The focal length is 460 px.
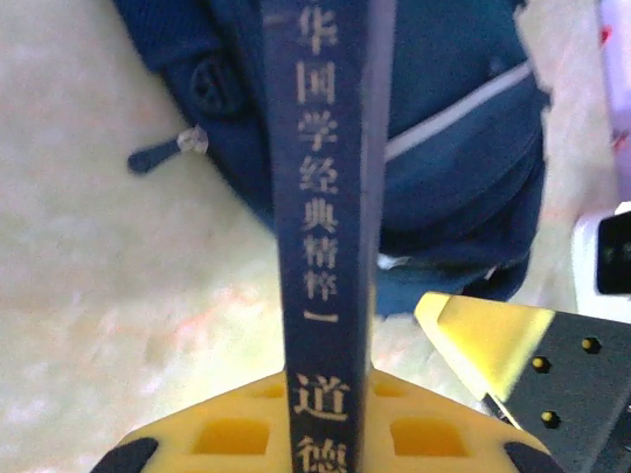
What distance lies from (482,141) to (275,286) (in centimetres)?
18.7

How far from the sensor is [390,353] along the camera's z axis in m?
0.353

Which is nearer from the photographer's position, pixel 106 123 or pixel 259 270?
pixel 106 123

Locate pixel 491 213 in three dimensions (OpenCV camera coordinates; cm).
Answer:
(13.8, -1.8, 35.6)

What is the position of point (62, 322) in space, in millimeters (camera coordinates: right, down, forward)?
(-124, 42, 227)

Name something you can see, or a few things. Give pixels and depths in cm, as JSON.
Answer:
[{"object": "bag", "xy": [451, 116], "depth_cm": 32.1}]

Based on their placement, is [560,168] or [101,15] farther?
[560,168]

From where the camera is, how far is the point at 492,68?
0.356 m

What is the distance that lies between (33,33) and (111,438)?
0.686ft

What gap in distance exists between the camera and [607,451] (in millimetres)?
147

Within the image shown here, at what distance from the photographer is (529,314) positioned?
156 mm

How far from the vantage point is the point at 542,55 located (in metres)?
0.554

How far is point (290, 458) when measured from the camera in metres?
0.062

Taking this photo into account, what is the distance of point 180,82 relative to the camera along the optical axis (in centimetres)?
25.0

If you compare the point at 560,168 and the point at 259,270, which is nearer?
the point at 259,270

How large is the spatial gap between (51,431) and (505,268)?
309mm

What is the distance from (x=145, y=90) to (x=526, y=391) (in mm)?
241

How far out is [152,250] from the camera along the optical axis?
0.255 meters
